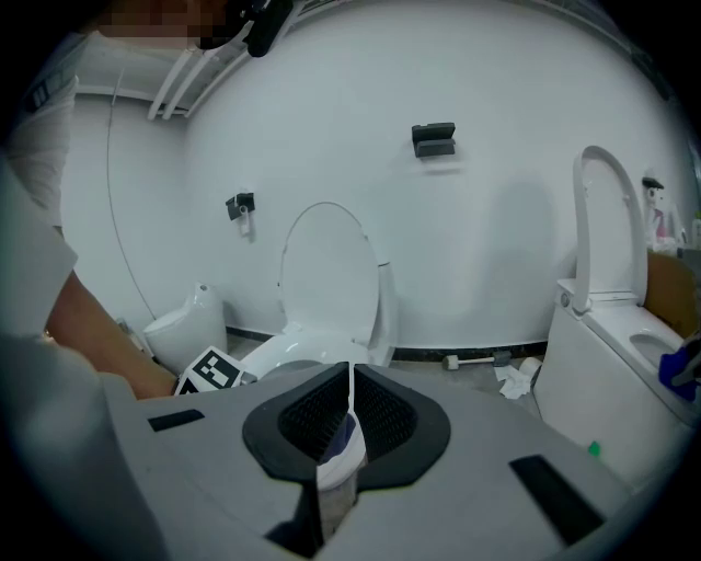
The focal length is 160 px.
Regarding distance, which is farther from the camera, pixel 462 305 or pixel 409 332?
pixel 409 332

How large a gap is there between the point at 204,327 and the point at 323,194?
1167mm

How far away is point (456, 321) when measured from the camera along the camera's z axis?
28.17 inches

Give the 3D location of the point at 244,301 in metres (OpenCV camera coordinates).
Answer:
(-0.858, 0.145, 1.180)

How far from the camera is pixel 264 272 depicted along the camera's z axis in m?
1.015

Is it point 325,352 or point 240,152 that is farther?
point 240,152

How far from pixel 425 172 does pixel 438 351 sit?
853 millimetres

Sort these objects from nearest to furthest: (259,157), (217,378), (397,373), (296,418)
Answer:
(296,418) < (397,373) < (217,378) < (259,157)

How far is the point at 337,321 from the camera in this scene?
1.656 feet

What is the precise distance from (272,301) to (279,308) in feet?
0.244

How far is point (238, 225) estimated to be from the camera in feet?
3.225

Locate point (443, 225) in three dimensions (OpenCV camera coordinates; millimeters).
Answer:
(379, -245, 623)

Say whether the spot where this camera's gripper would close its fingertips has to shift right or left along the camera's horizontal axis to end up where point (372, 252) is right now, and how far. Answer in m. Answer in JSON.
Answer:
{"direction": "right", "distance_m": 0.063}

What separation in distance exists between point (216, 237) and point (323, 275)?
4.045 feet

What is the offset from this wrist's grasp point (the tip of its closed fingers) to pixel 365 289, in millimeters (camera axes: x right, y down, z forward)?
(43, -36, 357)

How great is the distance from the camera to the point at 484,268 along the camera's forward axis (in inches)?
24.04

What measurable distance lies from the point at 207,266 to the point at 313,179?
4.369 feet

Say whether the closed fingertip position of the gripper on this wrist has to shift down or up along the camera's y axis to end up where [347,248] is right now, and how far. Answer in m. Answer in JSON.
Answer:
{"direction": "up", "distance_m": 0.157}

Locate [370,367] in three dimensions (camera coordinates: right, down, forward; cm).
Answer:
(1.2, 5.3, 9.8)

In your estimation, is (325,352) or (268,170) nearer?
(325,352)

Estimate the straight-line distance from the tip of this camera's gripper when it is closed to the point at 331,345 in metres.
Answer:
0.354

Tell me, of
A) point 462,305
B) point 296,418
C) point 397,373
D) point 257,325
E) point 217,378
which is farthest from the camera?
point 257,325

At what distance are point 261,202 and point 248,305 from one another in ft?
2.557

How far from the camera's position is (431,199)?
0.609 metres

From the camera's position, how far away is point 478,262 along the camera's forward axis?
0.613 meters

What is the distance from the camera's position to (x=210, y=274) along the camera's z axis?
4.173 feet

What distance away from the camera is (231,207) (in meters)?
0.840
